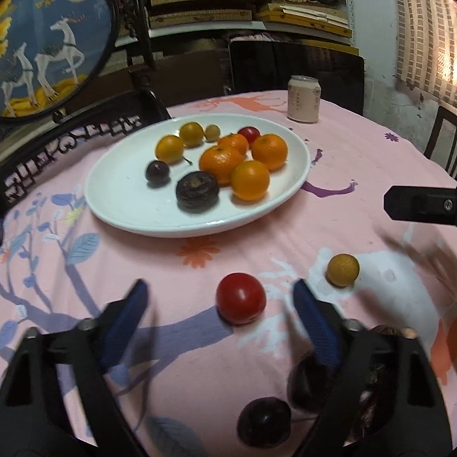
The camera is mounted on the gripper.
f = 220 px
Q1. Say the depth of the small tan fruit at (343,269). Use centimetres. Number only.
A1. 12.8

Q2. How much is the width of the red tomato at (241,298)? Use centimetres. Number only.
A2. 3.0

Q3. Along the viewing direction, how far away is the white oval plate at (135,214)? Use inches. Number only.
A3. 7.7

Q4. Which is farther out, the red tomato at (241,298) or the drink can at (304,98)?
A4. drink can

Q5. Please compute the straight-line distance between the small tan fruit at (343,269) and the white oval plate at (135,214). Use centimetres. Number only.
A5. 18.3

